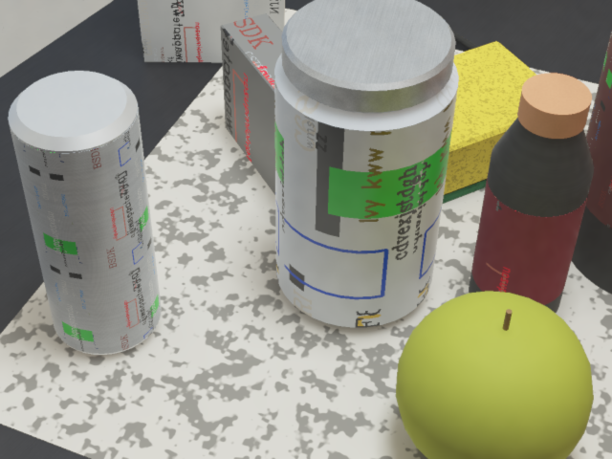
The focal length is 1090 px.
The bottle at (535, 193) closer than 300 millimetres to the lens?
no
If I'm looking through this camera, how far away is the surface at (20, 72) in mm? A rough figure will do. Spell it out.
six hundred ninety-four millimetres
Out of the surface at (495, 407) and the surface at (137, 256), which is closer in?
the surface at (495, 407)
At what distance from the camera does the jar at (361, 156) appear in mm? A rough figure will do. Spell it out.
four hundred fifty-nine millimetres
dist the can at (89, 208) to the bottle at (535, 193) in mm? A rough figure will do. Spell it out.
one hundred ninety-four millimetres
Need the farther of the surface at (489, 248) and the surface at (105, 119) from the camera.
the surface at (489, 248)
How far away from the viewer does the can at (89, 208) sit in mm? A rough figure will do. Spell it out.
four hundred fifty-eight millimetres
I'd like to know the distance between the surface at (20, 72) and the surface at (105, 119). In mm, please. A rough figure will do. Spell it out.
two hundred seventy-five millimetres
